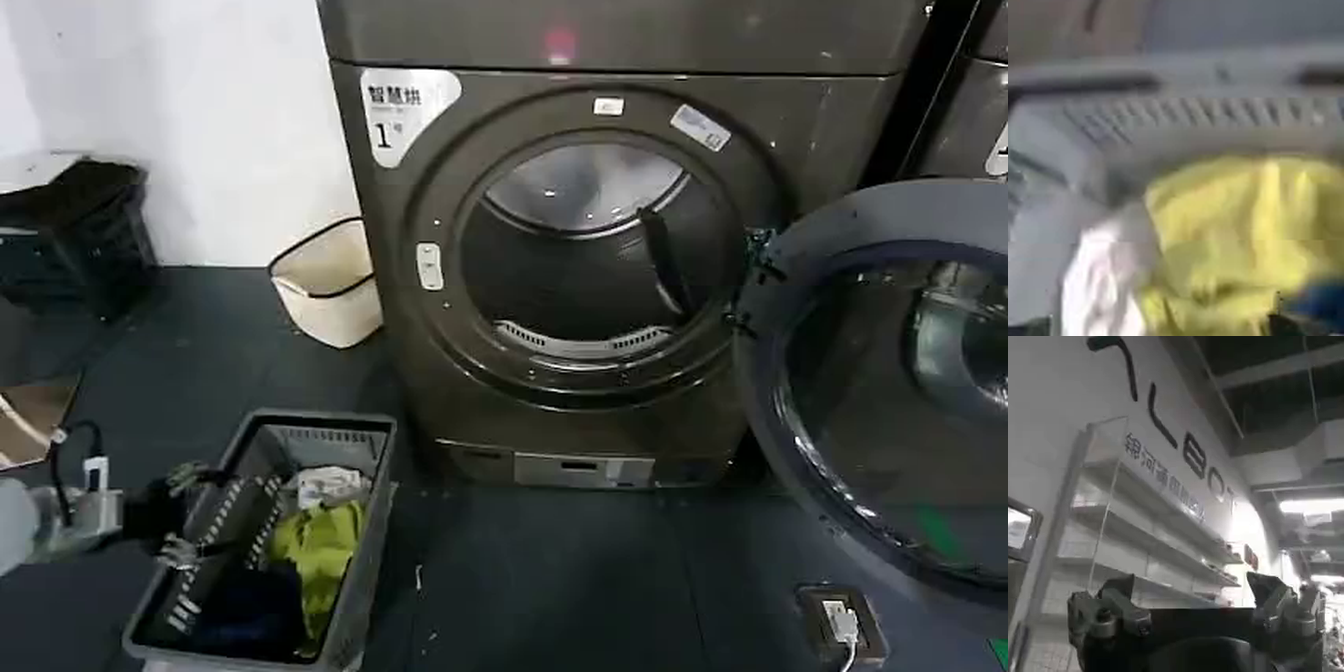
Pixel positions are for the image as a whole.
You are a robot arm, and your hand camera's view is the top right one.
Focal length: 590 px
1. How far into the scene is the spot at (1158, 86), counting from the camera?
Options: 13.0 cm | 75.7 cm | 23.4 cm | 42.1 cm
42.1 cm
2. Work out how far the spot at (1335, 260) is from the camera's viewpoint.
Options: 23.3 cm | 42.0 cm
42.0 cm
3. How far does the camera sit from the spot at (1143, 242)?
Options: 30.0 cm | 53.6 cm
53.6 cm
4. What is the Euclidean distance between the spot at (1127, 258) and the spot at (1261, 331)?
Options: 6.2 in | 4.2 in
6.2 in
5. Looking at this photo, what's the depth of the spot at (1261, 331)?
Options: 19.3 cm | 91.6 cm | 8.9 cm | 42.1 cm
42.1 cm
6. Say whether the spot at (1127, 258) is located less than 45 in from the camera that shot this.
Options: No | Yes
Yes
